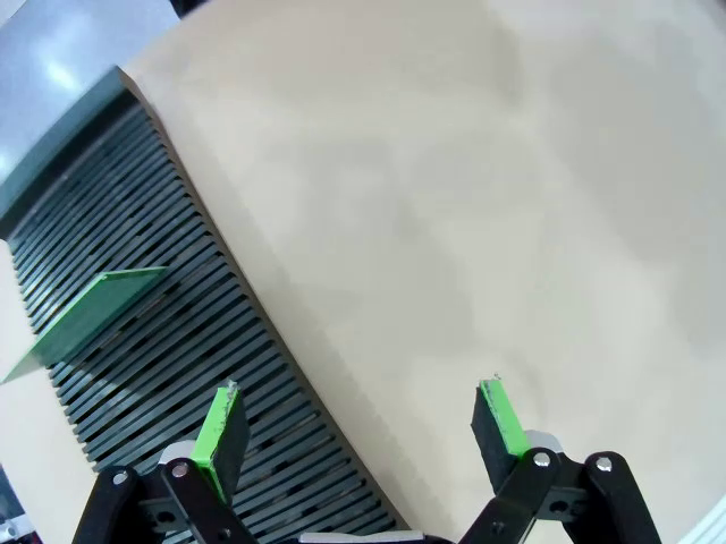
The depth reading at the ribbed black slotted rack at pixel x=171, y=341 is 232 millimetres.
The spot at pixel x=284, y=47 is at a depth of 277 millimetres.
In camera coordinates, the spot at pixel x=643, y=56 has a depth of 252 millimetres.
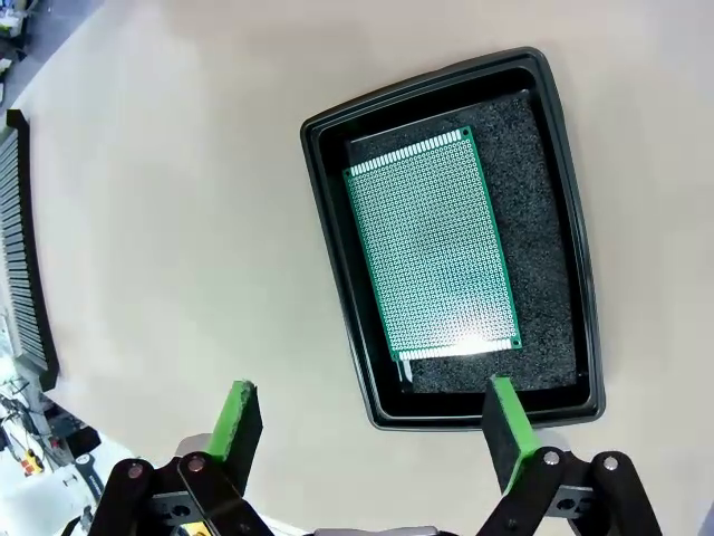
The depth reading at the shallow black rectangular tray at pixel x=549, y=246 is 188 millimetres.
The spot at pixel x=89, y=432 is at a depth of 1717 millimetres.
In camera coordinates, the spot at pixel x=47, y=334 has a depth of 531 millimetres.
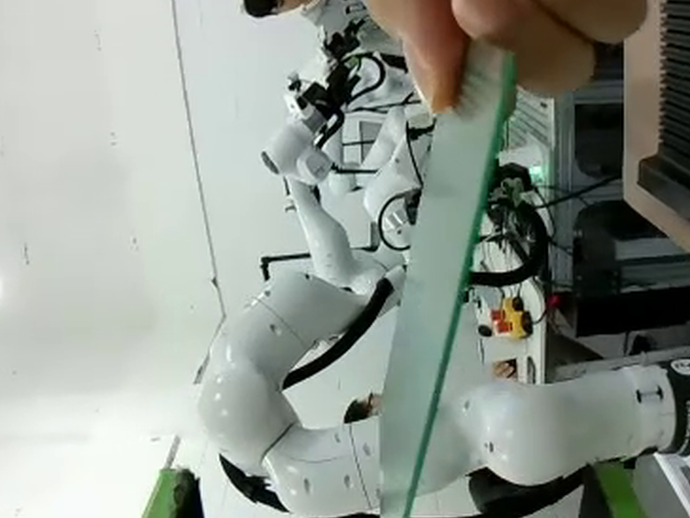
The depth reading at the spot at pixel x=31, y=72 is 4801 millimetres.
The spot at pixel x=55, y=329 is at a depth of 5580 millimetres.
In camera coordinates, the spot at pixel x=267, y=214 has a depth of 5436 millimetres.
